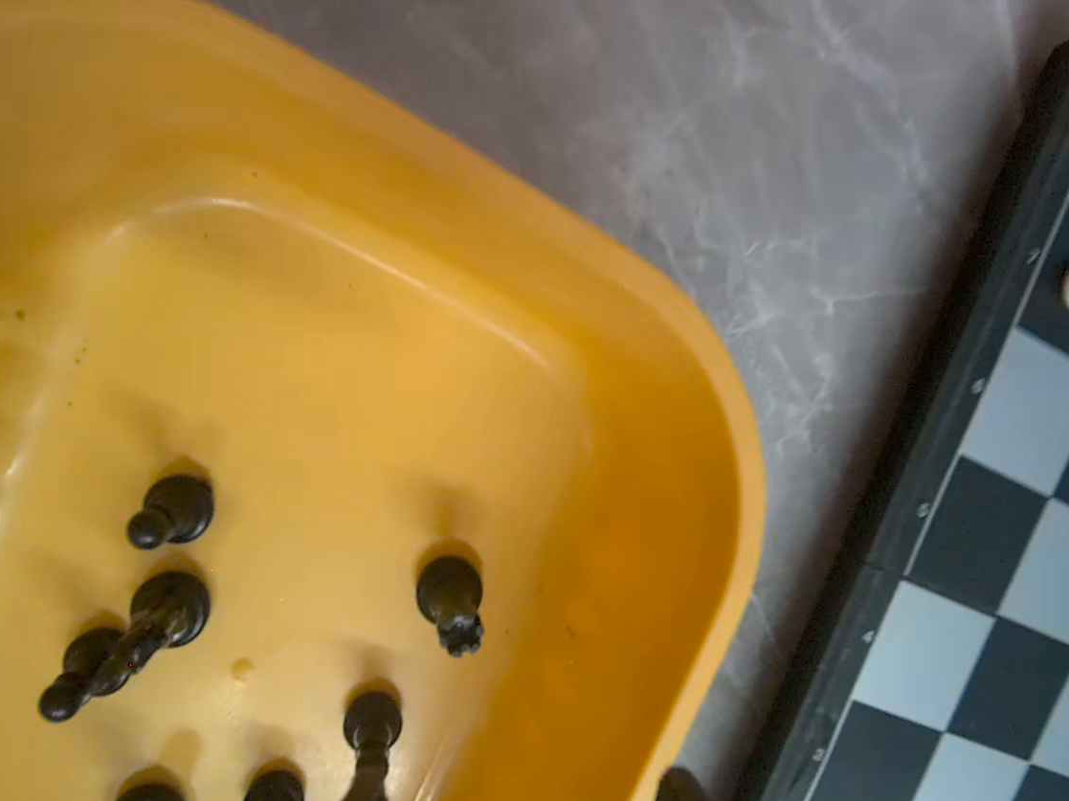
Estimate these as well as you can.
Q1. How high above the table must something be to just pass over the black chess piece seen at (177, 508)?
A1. ~1.0 in

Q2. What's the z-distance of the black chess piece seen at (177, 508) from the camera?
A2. ~6.2 in

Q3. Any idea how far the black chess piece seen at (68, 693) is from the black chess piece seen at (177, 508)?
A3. ~1.7 in

